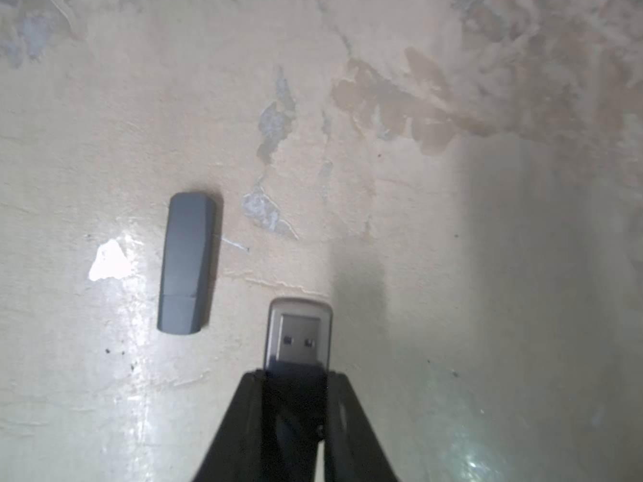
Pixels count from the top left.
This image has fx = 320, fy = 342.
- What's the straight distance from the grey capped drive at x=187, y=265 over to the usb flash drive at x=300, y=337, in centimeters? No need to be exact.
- 6 cm.
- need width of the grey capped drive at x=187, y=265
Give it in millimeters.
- 21 mm.
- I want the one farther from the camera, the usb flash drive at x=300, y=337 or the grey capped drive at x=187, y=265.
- The grey capped drive.
